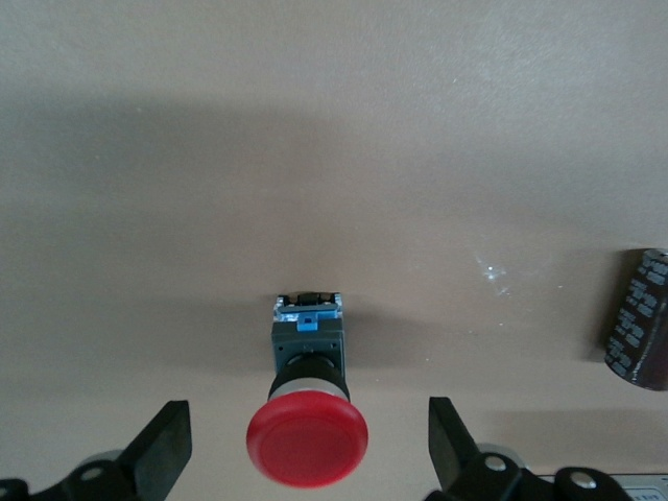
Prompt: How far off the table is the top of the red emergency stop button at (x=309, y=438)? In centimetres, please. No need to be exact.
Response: About 8 cm

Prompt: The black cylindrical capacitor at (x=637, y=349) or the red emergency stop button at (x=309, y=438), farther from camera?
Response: The black cylindrical capacitor

